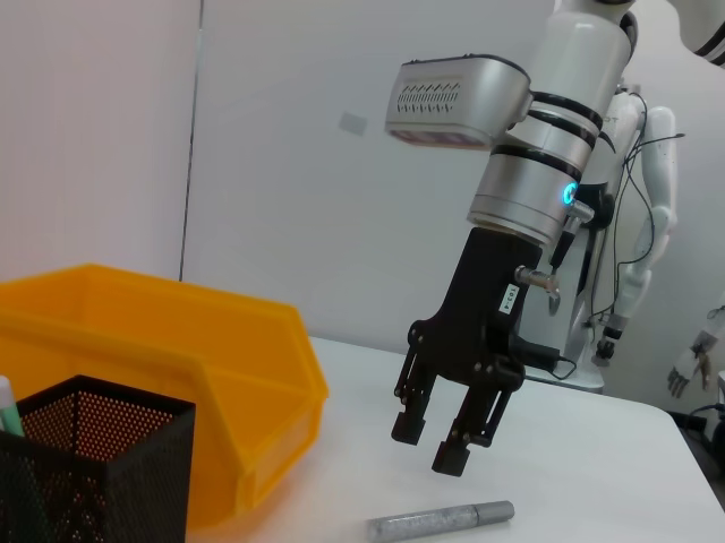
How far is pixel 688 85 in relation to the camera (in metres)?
2.47

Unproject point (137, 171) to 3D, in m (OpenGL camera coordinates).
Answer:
(-0.234, 0.111, -0.747)

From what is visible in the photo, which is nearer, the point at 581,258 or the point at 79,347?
the point at 79,347

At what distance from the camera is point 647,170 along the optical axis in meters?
2.19

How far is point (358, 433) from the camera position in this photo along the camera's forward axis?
59.6cm

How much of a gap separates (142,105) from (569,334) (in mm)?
2093

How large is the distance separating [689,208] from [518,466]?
7.546ft

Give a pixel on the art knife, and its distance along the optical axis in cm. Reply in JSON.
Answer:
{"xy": [441, 523], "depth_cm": 45.8}

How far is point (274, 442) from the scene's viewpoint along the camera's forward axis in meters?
0.43

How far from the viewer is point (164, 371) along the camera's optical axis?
1.296ft

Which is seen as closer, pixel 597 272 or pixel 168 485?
pixel 168 485

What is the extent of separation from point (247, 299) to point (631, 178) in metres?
2.05

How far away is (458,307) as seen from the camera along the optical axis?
1.468ft

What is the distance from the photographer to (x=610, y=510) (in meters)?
0.53

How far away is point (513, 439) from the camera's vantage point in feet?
2.05

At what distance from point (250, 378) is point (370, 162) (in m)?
0.37

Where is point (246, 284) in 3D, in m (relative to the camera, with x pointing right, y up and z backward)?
(-0.137, -0.013, -0.870)

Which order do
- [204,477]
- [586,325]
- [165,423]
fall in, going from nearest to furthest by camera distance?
1. [165,423]
2. [204,477]
3. [586,325]
